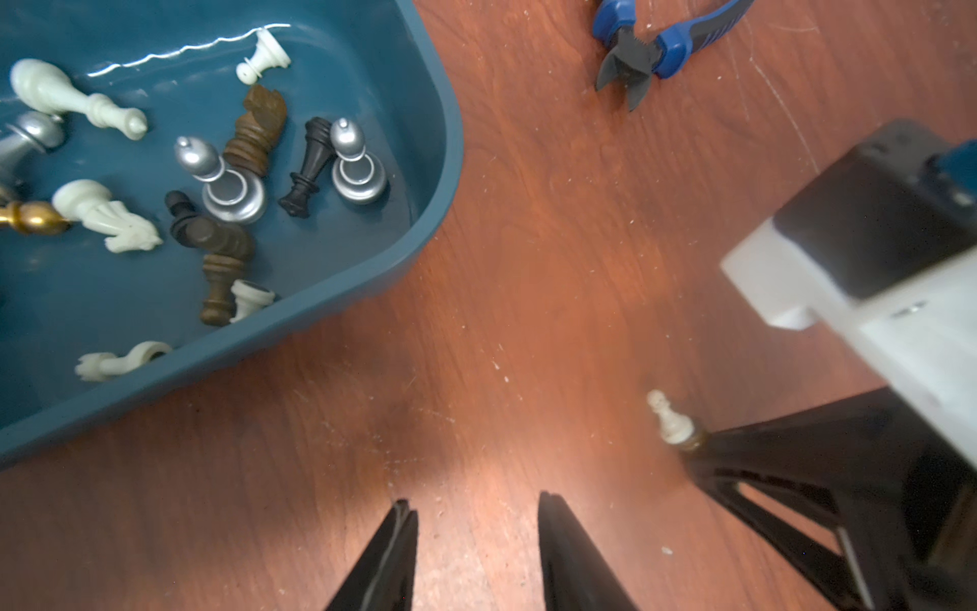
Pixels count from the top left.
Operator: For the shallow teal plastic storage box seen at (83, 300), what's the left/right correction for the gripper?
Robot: Close to 17.4 centimeters to the left.
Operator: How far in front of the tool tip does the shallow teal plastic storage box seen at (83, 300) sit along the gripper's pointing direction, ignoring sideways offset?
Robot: The shallow teal plastic storage box seen at (83, 300) is 7.2 centimeters ahead.
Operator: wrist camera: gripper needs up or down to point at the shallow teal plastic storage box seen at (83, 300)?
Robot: That's a move up.
